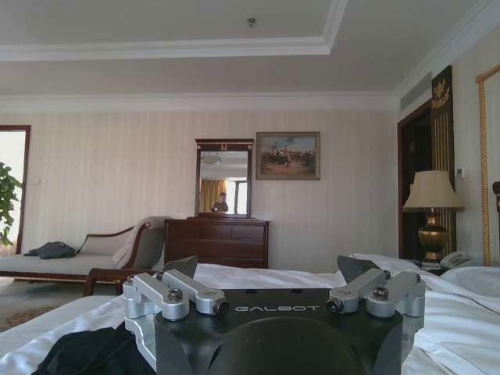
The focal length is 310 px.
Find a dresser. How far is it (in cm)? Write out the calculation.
Position in the image: (235, 242)
Endpoints: (165, 239), (267, 244)
Span in the image = √((267 - 165)² + (244 - 239)²) = 102 px
Real span ≈ 112.0 cm
Distance from the camera = focal length · real span / span in the image = 310 · 112.0 / 102 = 340.4 cm
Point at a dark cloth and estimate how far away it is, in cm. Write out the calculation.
Position in the image: (52, 250)
Endpoints: (27, 252), (73, 248)
Span in the image = √((73 - 27)² + (252 - 248)²) = 46 px
Real span ≈ 51.0 cm
Distance from the camera = focal length · real span / span in the image = 310 · 51.0 / 46 = 343.7 cm
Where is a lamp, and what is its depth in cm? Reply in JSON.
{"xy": [433, 193], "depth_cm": 234.4}
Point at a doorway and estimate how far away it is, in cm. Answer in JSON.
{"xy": [14, 136], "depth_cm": 419.6}
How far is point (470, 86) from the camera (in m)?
2.318
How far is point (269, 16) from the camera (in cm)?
254.8
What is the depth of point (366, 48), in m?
2.796
